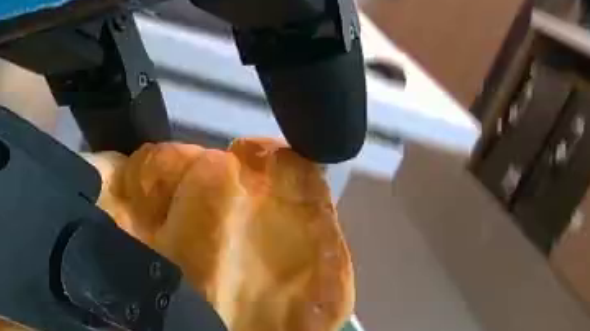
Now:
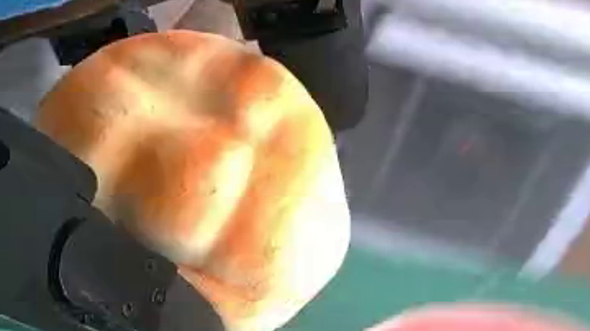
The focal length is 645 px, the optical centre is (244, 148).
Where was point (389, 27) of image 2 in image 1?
hidden
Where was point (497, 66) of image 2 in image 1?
[211, 117]
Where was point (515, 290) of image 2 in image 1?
hidden
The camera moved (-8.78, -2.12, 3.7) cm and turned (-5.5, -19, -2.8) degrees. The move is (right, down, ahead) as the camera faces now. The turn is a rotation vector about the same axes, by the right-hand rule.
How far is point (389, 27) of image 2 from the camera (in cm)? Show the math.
In image 1: hidden, so can't triangulate
Estimated depth ≈ 99.2 cm
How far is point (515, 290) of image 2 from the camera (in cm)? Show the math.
In image 1: hidden, so can't triangulate
Estimated depth ≈ 42.3 cm
